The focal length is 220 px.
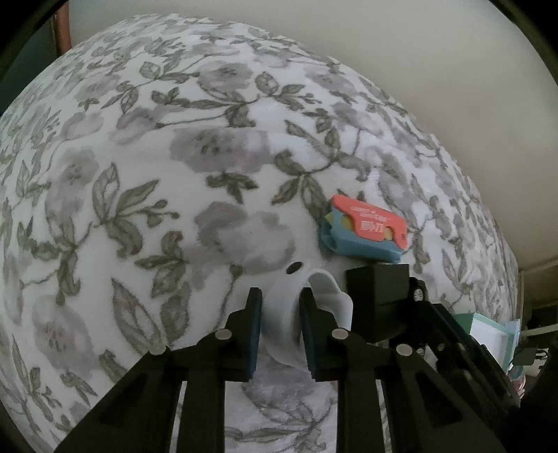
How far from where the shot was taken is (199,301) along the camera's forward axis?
0.389ft

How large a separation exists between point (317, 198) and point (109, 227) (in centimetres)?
15.3

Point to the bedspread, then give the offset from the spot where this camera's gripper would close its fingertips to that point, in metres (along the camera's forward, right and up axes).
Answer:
[174,174], offset (0.004, -0.073, 0.081)

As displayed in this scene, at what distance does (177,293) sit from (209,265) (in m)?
0.027

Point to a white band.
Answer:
[326, 289]

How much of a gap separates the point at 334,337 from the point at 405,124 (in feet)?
1.023

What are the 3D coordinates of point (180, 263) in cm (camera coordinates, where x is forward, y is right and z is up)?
(12.1, -6.0, -1.5)

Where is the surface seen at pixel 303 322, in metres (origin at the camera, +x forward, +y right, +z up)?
(0.091, 0.012, -0.037)

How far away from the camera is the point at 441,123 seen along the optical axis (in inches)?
10.45

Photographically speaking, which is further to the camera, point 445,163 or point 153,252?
point 445,163

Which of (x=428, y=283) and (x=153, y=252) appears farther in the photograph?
(x=428, y=283)

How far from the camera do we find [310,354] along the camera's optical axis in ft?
0.237

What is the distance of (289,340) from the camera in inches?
4.15

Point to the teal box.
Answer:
(488, 328)

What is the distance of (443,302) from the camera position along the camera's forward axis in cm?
17.0

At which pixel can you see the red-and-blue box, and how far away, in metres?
[366, 230], 0.140 metres

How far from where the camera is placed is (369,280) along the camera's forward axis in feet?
0.404

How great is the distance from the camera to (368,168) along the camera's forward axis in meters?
0.179

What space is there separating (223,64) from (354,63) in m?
0.241

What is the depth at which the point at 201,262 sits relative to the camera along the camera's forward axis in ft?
0.410

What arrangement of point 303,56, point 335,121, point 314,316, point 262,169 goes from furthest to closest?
point 303,56
point 335,121
point 262,169
point 314,316
